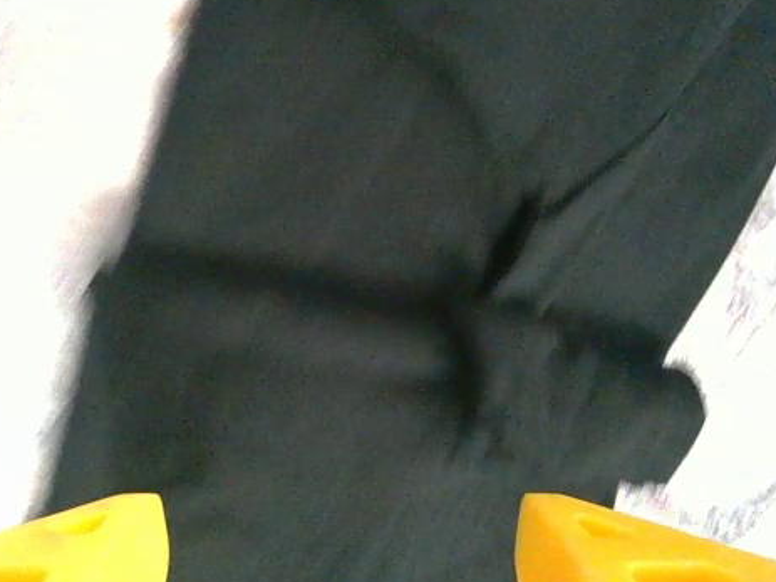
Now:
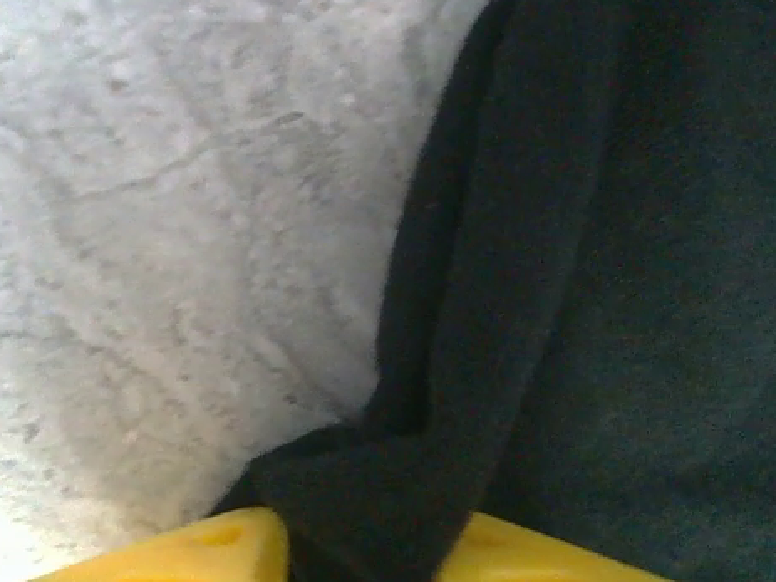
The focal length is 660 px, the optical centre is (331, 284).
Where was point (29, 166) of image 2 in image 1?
out of view
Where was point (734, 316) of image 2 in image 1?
out of view
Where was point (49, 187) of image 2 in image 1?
out of view
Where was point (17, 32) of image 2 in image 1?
out of view
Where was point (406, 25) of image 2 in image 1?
out of view
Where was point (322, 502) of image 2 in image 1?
moved
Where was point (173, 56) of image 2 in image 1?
out of view
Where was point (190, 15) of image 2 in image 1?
out of view
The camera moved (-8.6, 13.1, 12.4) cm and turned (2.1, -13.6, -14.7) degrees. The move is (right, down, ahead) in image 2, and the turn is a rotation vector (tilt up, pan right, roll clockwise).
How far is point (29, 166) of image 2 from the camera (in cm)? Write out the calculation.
In image 1: out of view, so can't triangulate
Depth by eye ≈ 6.7 cm
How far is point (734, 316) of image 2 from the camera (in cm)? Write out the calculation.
In image 1: out of view, so can't triangulate
Depth by eye ≈ 8.9 cm
